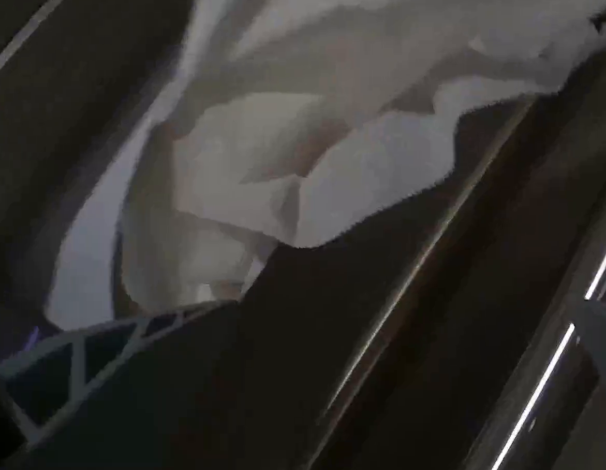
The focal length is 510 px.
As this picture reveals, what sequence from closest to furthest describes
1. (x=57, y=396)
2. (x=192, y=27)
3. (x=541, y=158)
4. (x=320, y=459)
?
(x=57, y=396) < (x=192, y=27) < (x=320, y=459) < (x=541, y=158)

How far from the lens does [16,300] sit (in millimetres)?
166

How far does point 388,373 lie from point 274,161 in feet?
0.35

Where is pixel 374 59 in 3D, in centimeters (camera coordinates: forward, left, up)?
(16.9, -2.4, 6.1)

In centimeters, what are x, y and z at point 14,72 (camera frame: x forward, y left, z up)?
(15.2, 9.0, 4.8)

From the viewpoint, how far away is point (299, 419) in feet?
0.69

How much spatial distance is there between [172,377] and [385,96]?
126 mm

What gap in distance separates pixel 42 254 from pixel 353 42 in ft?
0.40

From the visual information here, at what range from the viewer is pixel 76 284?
0.569 ft

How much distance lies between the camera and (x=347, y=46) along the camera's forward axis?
16.3 centimetres

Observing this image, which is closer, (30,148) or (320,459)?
(30,148)

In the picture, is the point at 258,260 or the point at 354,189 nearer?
the point at 354,189

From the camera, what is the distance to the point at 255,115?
0.18m

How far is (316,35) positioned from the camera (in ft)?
0.51

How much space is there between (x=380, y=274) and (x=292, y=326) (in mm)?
42

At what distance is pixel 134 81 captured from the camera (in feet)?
0.55

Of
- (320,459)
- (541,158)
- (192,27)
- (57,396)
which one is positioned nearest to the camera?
(57,396)

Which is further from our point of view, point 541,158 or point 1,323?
point 541,158

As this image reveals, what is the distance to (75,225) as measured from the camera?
0.17 m

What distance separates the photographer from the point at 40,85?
0.16 meters

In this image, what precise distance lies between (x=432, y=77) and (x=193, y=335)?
126 millimetres

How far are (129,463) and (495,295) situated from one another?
0.20m

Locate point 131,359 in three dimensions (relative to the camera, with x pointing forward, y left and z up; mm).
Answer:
(85, 28, -20)
